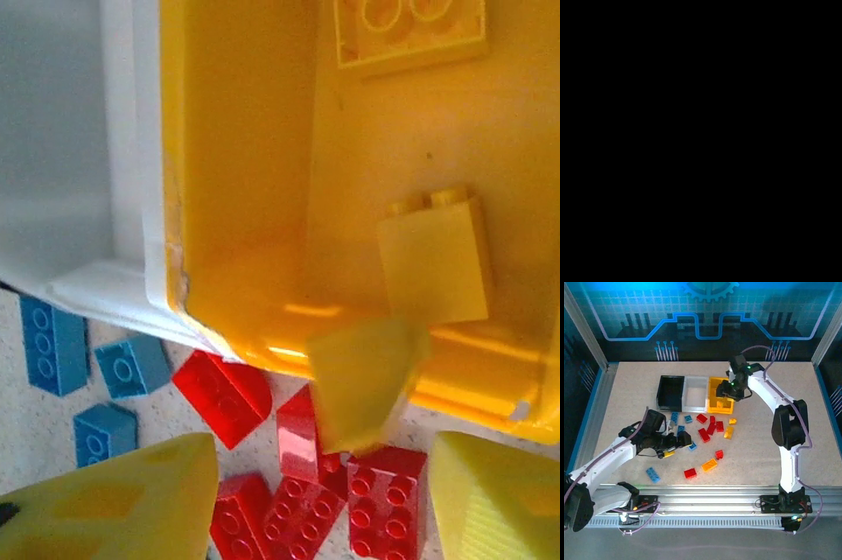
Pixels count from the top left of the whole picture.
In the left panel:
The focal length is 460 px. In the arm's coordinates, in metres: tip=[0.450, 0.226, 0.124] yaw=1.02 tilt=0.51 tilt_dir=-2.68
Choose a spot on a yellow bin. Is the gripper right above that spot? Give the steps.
Yellow bin: pixel (245, 175)
Where the gripper would land: (431, 321)
Gap right in the picture ≈ -0.054 m
Gap up in the picture ≈ 0.059 m
Picture right, in the arm's axes = (cos(yaw), sin(yaw)) = (cos(1.02), sin(1.02)) = (0.523, 0.852)
Picture up, in the arm's axes = (-sin(yaw), cos(yaw)) = (-0.852, 0.523)
Move = gap right × picture right + gap up × picture up = -0.054 × (0.523, 0.852) + 0.059 × (-0.852, 0.523) = (-0.079, -0.015) m
Target = tip + move = (0.450, 0.226) + (-0.079, -0.015) = (0.371, 0.211) m
Distance to move = √((-0.079)² + (-0.015)²) = 0.080 m
Lined up (within 0.02 m)? 0.080 ≥ 0.02, so no
